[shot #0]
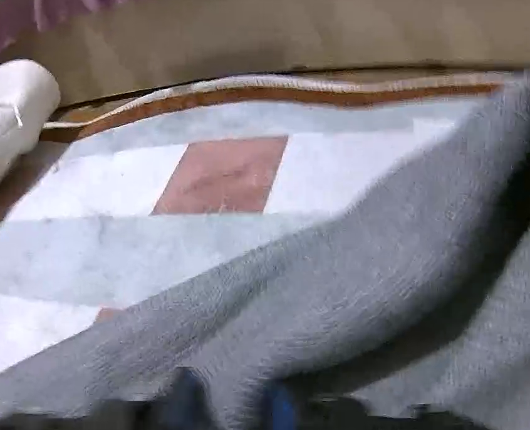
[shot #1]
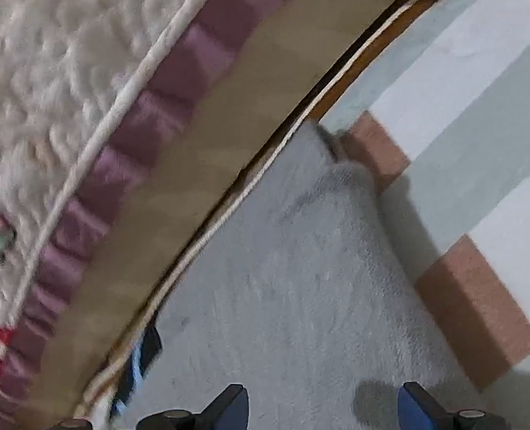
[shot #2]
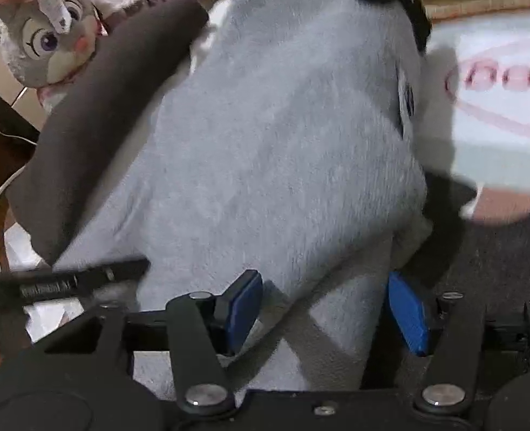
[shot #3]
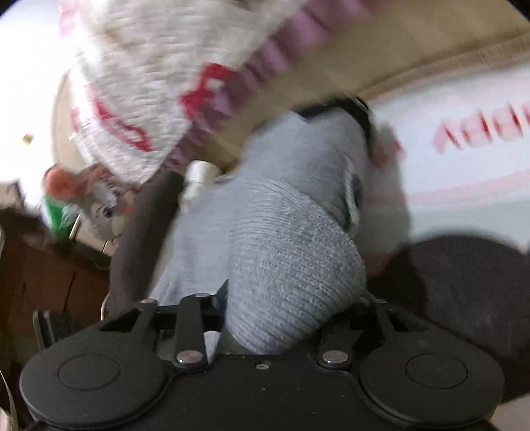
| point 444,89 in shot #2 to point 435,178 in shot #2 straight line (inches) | 3.2 |
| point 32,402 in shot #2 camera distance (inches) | 2.1 |
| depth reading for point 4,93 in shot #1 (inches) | 10.5 |
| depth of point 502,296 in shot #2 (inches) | 6.0 |
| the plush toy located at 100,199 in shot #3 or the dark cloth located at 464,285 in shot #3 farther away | plush toy |
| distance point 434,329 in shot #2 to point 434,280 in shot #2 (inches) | 4.1 |
